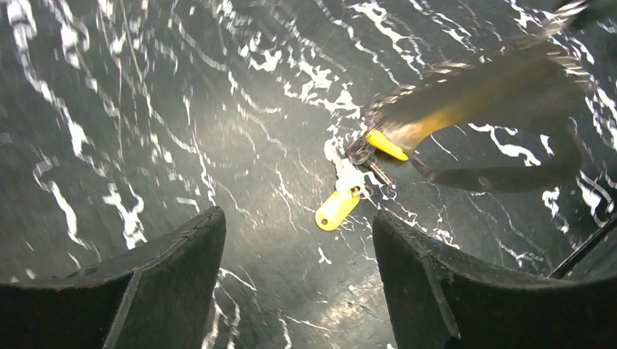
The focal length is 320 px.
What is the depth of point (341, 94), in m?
0.313
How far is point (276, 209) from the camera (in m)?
0.277
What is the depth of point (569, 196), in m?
0.301
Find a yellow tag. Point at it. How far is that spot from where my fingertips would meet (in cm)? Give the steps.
Where the fingertips would meet: at (297, 215), depth: about 14.9 cm
Yellow tag: at (337, 207), depth: about 27.9 cm
Forward = object depth - fingertip depth = 27.9 - 14.9 = 13.0 cm
Right of the fingertips: about 3.3 cm
Down from the fingertips: about 0.9 cm
Total distance = sqrt(forward^2 + right^2 + down^2) = sqrt(13.0^2 + 3.3^2 + 0.9^2) = 13.4 cm
